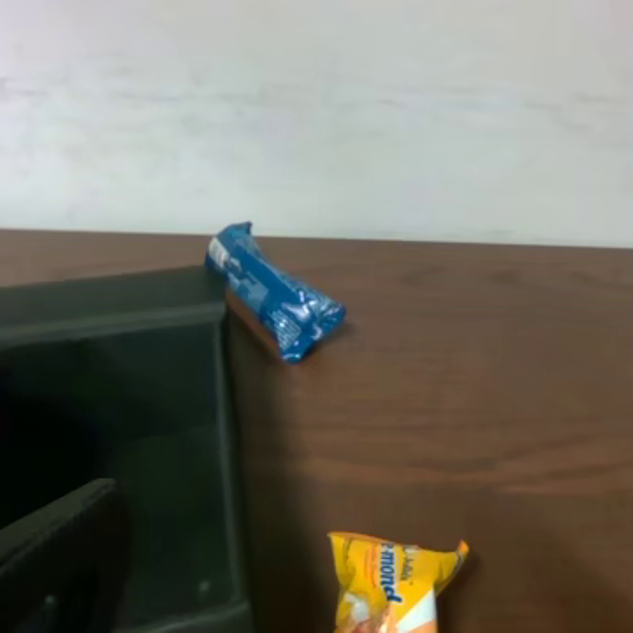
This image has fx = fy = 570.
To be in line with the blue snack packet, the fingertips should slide 82 millimetres left.
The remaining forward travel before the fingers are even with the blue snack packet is 317 millimetres.
